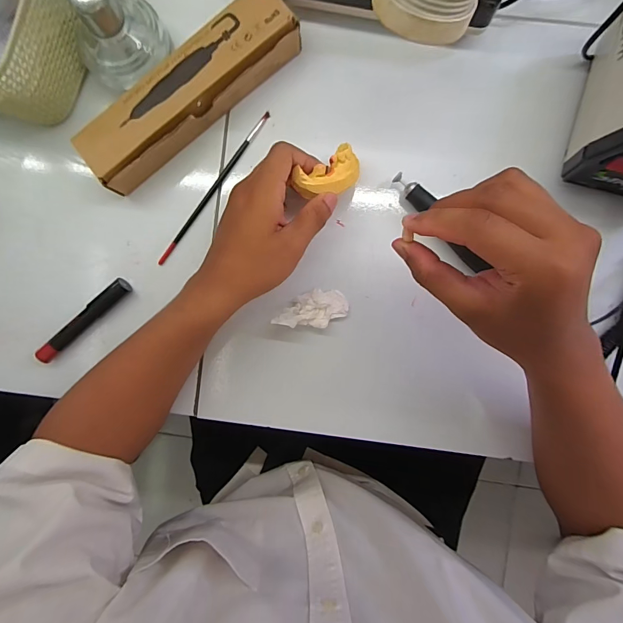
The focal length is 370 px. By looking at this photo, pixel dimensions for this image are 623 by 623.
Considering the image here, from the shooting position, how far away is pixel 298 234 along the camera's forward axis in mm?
283

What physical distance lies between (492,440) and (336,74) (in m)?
0.37

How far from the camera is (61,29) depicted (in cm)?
30.3

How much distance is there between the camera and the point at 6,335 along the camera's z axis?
364 mm

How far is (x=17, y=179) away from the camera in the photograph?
14.03 inches

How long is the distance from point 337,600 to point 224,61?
457mm

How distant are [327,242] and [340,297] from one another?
0.175 feet

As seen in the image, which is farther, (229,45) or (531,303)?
(229,45)

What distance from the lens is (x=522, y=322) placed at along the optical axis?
20.8 centimetres

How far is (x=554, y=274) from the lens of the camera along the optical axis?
181mm

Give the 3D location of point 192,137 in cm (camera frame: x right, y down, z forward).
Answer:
(-10.8, -15.8, 33.4)

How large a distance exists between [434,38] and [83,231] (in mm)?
333

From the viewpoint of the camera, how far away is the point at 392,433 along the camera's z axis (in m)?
0.37

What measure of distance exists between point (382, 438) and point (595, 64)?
384mm

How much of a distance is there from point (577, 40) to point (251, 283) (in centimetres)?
35.6

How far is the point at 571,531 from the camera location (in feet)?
1.03

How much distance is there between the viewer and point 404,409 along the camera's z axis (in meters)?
0.37

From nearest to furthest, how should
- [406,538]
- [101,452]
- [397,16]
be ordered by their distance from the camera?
[397,16], [101,452], [406,538]

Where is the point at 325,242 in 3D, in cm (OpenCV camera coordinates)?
(1.3, -6.5, 34.8)

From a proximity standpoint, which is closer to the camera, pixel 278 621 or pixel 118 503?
pixel 278 621

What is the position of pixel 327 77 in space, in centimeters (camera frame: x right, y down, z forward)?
(1.5, -21.7, 34.2)

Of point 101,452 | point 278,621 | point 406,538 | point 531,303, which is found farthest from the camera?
point 406,538

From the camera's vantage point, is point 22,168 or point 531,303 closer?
point 531,303
